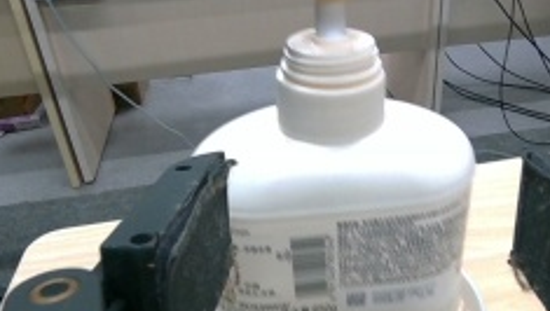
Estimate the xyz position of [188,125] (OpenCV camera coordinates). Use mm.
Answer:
(-330, -119, 2033)

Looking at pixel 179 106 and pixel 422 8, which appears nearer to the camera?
pixel 422 8

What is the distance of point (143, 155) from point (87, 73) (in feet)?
1.324

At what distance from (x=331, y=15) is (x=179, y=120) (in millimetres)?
1961

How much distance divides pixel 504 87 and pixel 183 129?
132.3 centimetres

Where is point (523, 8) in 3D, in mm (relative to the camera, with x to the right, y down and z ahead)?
(811, -483, 1570)

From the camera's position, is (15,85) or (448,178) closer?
(448,178)

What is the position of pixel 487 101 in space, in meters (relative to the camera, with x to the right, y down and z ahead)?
(0.861, -0.218, 1.966)

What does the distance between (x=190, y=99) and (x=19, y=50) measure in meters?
0.825

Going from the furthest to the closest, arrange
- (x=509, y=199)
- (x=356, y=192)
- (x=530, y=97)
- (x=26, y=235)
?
(x=530, y=97) → (x=26, y=235) → (x=509, y=199) → (x=356, y=192)

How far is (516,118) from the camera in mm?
1835

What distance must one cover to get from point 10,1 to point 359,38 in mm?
1479

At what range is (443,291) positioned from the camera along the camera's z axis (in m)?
0.179

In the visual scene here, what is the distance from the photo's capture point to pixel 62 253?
421 millimetres

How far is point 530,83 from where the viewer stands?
201.5 centimetres

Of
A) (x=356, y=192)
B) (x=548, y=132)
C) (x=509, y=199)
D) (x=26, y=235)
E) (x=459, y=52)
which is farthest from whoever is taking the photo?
(x=459, y=52)

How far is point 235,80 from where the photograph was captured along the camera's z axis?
7.863 ft

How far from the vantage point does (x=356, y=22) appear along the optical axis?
5.154 ft

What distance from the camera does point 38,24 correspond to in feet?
4.719

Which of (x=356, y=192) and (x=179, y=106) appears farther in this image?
(x=179, y=106)

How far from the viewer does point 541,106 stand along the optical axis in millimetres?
1883

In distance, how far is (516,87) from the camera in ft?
6.658

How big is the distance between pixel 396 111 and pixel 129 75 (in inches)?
59.11
